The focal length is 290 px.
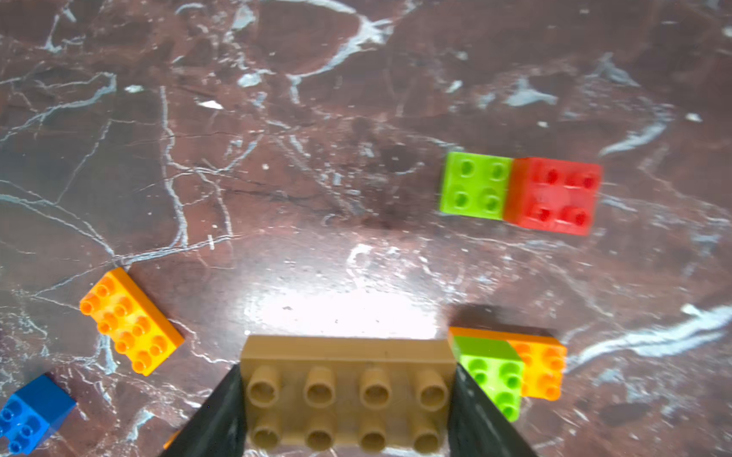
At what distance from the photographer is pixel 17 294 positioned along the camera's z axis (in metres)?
0.189

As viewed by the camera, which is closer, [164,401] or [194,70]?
[194,70]

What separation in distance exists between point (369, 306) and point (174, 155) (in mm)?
151

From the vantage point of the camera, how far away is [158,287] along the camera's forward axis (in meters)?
0.186

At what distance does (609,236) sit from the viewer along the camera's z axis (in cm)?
17.6

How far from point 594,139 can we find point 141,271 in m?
0.286

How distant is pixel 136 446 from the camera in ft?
0.683

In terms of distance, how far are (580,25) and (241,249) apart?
224 millimetres

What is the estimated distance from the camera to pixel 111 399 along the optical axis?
7.95 inches

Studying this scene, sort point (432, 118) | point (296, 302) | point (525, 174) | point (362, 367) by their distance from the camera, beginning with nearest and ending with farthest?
point (362, 367)
point (525, 174)
point (432, 118)
point (296, 302)

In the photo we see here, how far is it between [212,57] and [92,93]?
0.082 meters

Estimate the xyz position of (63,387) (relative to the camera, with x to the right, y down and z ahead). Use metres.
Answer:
(-0.223, 0.109, 0.201)

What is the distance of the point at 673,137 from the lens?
0.165m

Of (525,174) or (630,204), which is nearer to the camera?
(525,174)

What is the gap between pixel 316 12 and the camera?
155 mm

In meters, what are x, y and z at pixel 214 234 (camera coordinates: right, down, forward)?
(-0.097, 0.004, 0.179)

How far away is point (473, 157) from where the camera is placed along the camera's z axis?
0.521ft

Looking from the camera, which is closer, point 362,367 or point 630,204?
point 362,367

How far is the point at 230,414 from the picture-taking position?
0.077 m

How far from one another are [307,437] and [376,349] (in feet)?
0.105

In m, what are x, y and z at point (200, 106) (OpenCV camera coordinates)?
(-0.100, -0.069, 0.165)

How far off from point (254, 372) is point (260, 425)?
1.5 centimetres

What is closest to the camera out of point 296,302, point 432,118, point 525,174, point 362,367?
point 362,367
